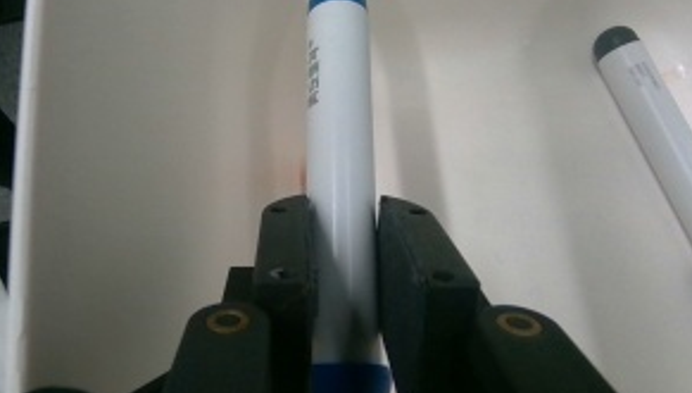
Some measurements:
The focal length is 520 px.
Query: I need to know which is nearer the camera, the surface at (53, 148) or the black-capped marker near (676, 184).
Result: surface at (53, 148)
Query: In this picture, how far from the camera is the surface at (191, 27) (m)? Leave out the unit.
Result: 0.113
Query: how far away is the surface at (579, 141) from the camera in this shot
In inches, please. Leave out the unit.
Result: 7.9
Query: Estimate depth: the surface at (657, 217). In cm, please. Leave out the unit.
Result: 18.8
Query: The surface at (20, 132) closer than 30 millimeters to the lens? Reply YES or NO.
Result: NO
